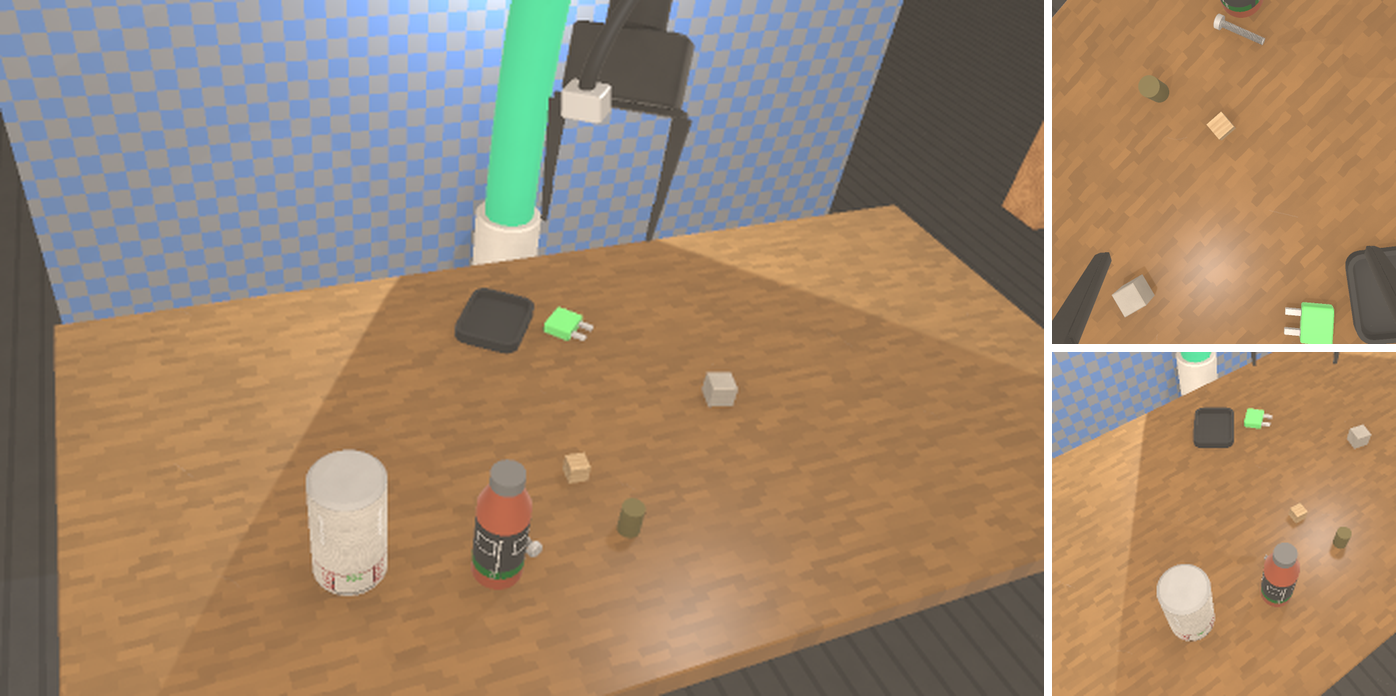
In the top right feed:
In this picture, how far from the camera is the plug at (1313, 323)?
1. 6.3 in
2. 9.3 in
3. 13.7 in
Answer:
3. 13.7 in
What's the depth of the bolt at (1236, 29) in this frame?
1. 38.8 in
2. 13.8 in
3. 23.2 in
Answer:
2. 13.8 in
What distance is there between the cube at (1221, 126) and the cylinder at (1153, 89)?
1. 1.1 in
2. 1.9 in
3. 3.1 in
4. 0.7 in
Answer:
3. 3.1 in
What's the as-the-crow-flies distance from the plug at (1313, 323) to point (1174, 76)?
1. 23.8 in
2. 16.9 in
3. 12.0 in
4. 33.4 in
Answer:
3. 12.0 in
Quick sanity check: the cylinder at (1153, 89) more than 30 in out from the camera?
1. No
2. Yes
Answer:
1. No
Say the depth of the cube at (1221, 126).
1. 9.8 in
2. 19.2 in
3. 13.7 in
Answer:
3. 13.7 in
